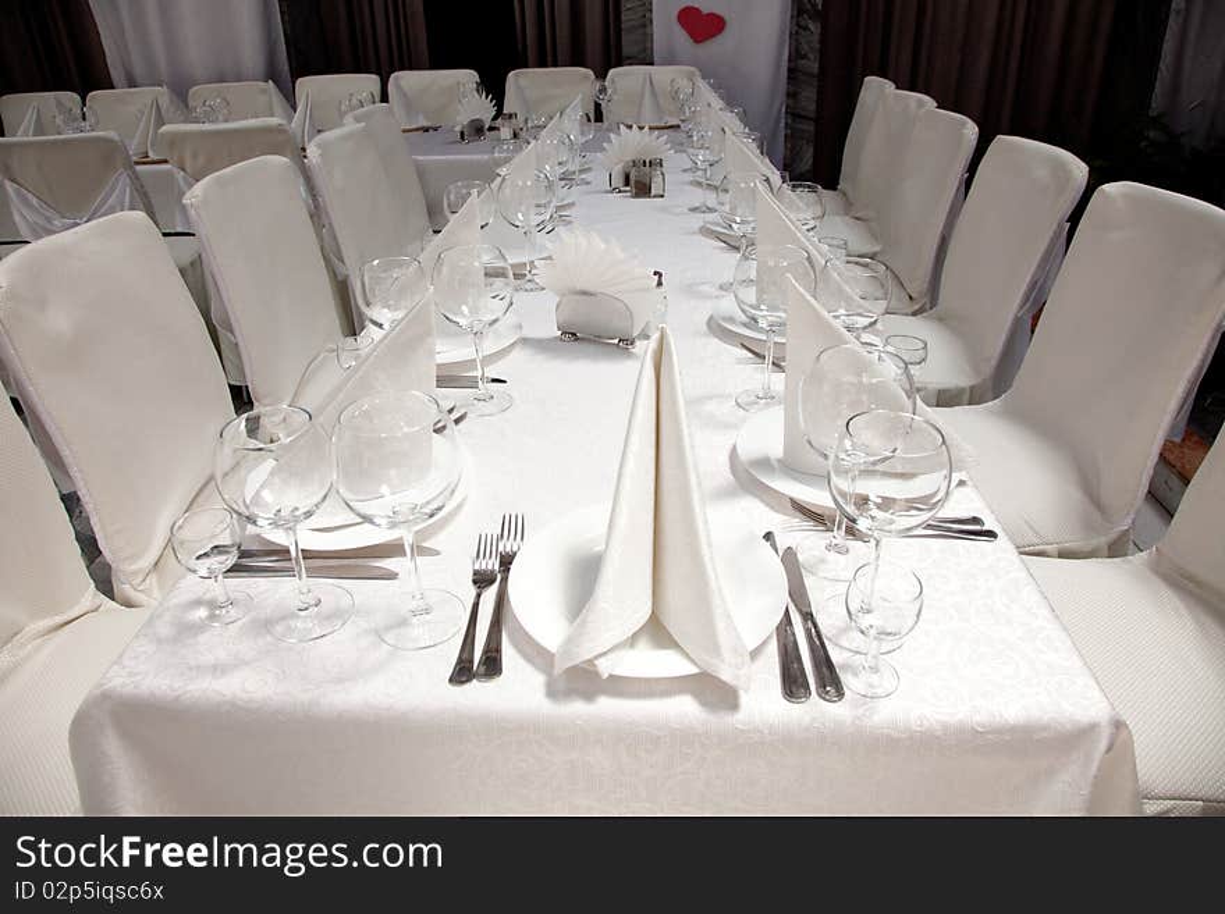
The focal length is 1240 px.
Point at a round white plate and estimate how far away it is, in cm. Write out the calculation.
Position in the image: (652, 647)
Endpoints: (512, 580), (785, 600)
Span in the image = √((785 - 512)² + (600 - 580)²) = 274 px
True span ≈ 22.9 cm
Distance = focal length · true span / span in the image = 1240 · 22.9 / 274 = 103.6 cm
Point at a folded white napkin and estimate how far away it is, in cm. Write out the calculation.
Position in the image: (657, 544)
Endpoints: (613, 672), (663, 327)
Span in the image = √((663 - 613)² + (672 - 327)²) = 349 px
True span ≈ 27.7 cm
Distance = focal length · true span / span in the image = 1240 · 27.7 / 349 = 98.4 cm
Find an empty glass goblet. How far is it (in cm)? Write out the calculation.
Position in the image: (402, 497)
Endpoints: (386, 394), (422, 647)
Span in the image = √((422 - 386)² + (647 - 394)²) = 256 px
True span ≈ 21.7 cm
Distance = focal length · true span / span in the image = 1240 · 21.7 / 256 = 105.1 cm
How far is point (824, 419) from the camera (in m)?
1.169
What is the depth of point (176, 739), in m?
0.977
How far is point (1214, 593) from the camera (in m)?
1.380
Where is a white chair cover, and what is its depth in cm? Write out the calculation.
Position in the image: (994, 267)
Endpoints: (938, 404), (1044, 145)
Span in the image = √((1044 - 938)² + (404 - 145)²) = 280 px
True span ≈ 47.6 cm
Distance = focal length · true span / span in the image = 1240 · 47.6 / 280 = 210.8 cm
